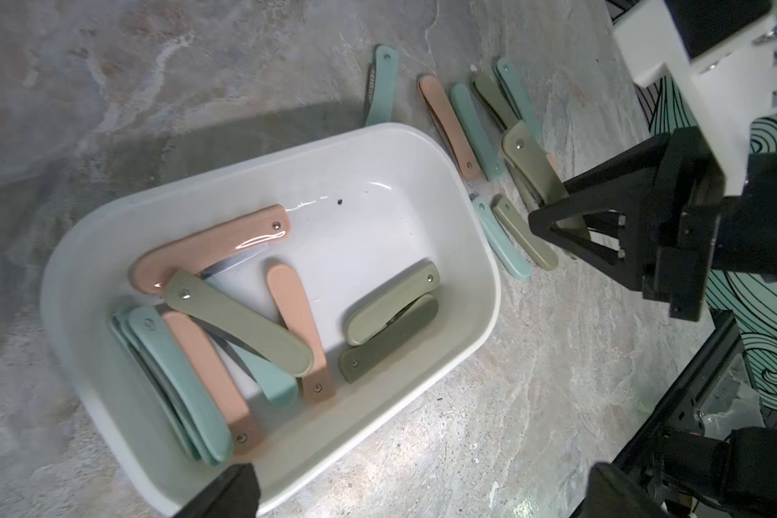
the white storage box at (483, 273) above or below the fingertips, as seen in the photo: Above.
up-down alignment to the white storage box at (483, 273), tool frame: Down: 2.4 centimetres.
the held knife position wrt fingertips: Right: 8.2 centimetres, up: 5.7 centimetres and forward: 19.3 centimetres.
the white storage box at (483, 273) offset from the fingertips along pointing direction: 18.3 centimetres.
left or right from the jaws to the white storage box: Right.
